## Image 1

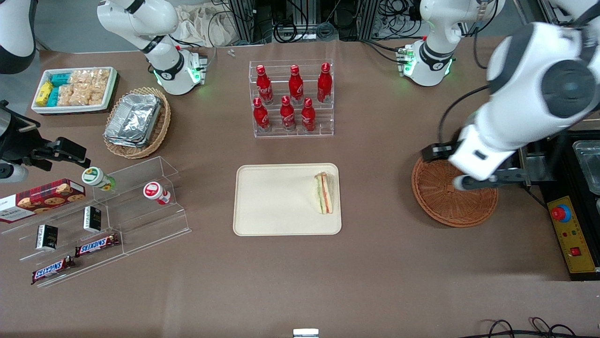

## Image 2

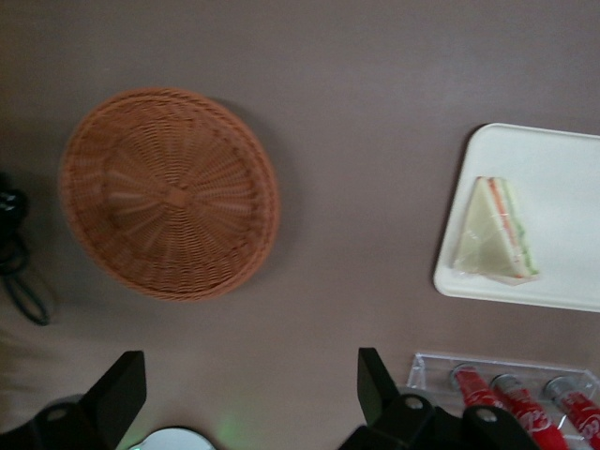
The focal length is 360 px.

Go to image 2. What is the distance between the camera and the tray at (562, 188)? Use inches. 20.5
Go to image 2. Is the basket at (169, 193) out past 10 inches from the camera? Yes
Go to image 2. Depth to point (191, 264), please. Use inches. 21.8
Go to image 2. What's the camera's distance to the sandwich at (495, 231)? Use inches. 21.2
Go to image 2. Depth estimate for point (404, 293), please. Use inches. 22.7
